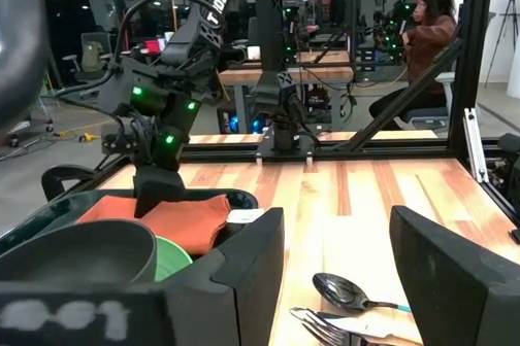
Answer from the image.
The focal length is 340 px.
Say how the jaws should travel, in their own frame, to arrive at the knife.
Right 0.050 m, then down 0.212 m, then forward 0.158 m
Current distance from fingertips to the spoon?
0.271 m
